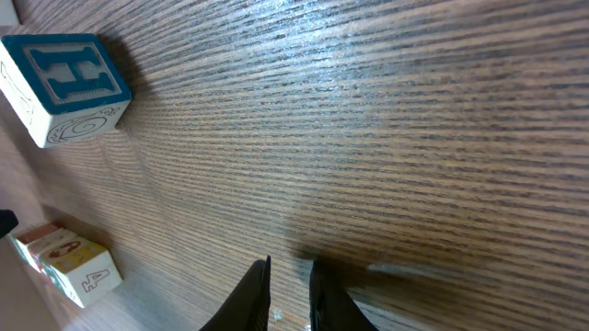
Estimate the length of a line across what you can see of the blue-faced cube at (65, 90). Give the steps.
Real size ≈ 4.0 cm
Edge pixels: (64, 34), (66, 141)
Size in the image = √((66 − 64)² + (141 − 34)²) = 107 px
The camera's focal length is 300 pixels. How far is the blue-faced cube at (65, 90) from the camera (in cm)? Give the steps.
Distance = focal length × real size ÷ size in the image = 300 × 4.0 ÷ 107 = 11.2 cm
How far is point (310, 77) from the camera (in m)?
0.072
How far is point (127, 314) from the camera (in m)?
0.256
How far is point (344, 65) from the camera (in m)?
0.066
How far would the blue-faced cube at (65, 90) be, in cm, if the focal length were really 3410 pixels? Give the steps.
Distance = focal length × real size ÷ size in the image = 3410 × 4.0 ÷ 107 = 127.5 cm
